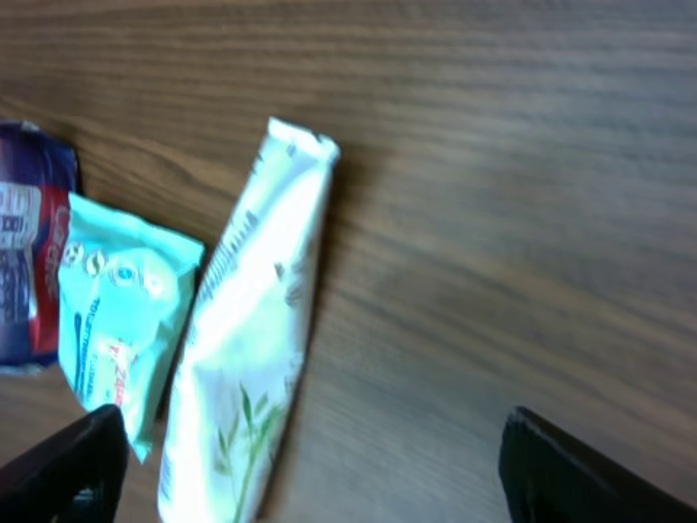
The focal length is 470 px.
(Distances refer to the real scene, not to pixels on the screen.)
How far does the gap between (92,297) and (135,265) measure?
0.091 feet

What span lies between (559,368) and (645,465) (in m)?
0.04

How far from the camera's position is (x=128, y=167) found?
25.0 cm

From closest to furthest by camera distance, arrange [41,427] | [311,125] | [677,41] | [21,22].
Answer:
[677,41] → [311,125] → [21,22] → [41,427]

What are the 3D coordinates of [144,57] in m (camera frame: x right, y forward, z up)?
(-0.108, 0.239, 0.108)

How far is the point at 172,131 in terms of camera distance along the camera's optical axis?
9.36 inches

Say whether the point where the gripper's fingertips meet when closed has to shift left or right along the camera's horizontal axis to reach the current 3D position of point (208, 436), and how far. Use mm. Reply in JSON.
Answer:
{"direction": "left", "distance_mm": 52}

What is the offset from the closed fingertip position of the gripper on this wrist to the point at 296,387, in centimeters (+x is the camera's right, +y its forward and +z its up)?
(-1.8, 13.5, -2.7)

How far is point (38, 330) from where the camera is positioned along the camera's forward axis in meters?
0.24

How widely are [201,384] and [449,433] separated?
0.11 m

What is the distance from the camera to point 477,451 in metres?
0.20

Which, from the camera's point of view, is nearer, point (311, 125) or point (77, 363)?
point (311, 125)

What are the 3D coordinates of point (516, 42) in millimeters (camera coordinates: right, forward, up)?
(63, 183, 83)

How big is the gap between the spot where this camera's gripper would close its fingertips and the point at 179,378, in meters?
0.12

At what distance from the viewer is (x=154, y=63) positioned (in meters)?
0.24

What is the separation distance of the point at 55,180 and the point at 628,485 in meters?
0.28

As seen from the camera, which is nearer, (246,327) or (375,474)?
(246,327)

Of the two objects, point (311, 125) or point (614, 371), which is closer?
point (614, 371)

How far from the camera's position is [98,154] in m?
0.26

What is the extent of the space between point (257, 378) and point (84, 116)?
7.12 inches

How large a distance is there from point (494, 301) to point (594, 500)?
0.13 meters

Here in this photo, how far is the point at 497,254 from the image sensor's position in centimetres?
19.3

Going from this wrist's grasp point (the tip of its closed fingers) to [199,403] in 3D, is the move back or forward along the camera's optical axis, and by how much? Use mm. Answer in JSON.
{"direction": "forward", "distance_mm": 98}

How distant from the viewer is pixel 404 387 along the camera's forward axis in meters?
0.21

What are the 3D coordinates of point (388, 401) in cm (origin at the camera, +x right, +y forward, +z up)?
(1.8, 21.5, -6.3)

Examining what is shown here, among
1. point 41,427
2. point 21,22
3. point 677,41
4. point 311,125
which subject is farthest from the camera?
point 41,427

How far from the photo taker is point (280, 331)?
0.20m
